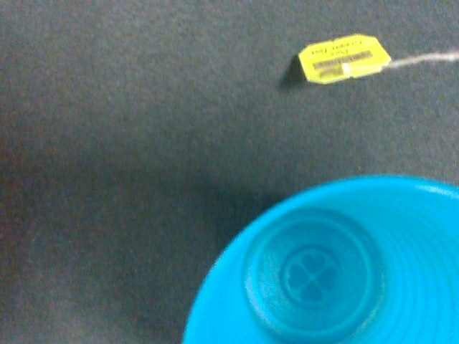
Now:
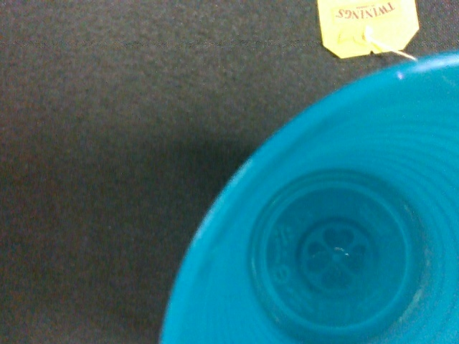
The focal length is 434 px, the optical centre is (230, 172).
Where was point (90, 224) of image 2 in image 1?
[117, 247]
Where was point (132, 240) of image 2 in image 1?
[150, 260]
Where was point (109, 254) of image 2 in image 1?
[131, 272]
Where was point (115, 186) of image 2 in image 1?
[137, 217]
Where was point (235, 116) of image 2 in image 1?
[234, 163]
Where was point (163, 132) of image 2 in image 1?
[176, 175]
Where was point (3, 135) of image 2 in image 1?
[47, 175]
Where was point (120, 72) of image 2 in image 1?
[142, 126]
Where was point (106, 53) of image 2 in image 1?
[131, 111]
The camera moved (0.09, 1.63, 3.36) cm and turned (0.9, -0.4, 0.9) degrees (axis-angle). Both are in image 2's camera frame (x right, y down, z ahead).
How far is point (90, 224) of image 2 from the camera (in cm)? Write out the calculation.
Same point in image 1: (117, 247)
Lens distortion: small
With the camera's turn undone = (117, 247) rotated by (-0.9, 0.4, -0.9) degrees = (121, 256)
Parallax in y = 256 - 224 = 32 px
Pixels from centre = 256 - 172 = 84 px
Depth = (focal length * move down - pixels from centre * move ahead) / parallax = (434 * 1.63 - 84 * 3.36) / 32 = (707.42 - 282.24) / 32 = 425.18 / 32 = 13.3 cm
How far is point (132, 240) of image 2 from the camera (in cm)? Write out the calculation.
Same point in image 1: (150, 260)
Lens distortion: small
With the camera's turn undone = (150, 260) rotated by (-0.9, 0.4, -0.9) degrees = (154, 268)
Parallax in y = 268 - 240 = 28 px
Pixels from centre = 268 - 172 = 96 px
Depth = (focal length * move down - pixels from centre * move ahead) / parallax = (434 * 1.63 - 96 * 3.36) / 28 = (707.42 - 322.56) / 28 = 384.86 / 28 = 13.7 cm
